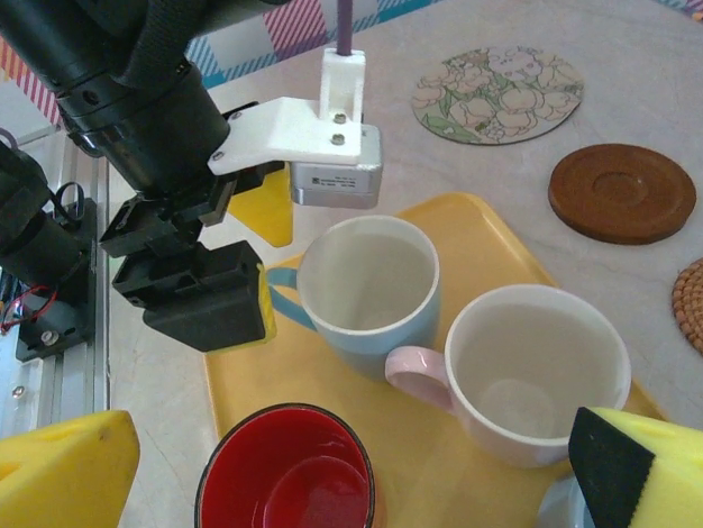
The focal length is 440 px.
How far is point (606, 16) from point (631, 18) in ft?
0.090

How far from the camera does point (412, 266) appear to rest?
284 millimetres

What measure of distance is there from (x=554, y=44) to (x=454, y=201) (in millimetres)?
287

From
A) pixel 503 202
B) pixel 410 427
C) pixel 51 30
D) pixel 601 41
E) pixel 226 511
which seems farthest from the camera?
pixel 601 41

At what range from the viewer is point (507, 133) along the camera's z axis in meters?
0.451

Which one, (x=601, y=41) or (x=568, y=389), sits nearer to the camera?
(x=568, y=389)

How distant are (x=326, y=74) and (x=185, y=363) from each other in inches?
10.57

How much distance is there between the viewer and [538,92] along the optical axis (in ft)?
1.571

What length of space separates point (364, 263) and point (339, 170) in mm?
115

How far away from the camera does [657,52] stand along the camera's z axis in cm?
48.4

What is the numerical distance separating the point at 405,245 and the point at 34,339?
0.352 m

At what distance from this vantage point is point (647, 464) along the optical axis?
7.1 cm

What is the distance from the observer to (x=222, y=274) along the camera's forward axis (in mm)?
194

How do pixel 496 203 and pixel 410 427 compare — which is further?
pixel 496 203

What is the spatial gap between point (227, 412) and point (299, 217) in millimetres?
196

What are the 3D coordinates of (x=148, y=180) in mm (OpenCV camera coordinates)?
(-91, -37, 196)

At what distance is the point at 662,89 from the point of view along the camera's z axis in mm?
449

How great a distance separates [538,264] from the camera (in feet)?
1.116

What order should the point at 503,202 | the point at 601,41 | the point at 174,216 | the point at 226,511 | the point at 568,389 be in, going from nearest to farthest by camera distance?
the point at 174,216 < the point at 226,511 < the point at 568,389 < the point at 503,202 < the point at 601,41

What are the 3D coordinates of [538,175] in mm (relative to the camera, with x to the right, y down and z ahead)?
(174, -82, 411)

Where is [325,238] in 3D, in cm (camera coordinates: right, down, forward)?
(-1.6, -1.6, 27.5)

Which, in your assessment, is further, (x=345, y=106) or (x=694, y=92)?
(x=694, y=92)

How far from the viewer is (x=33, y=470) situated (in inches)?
2.58
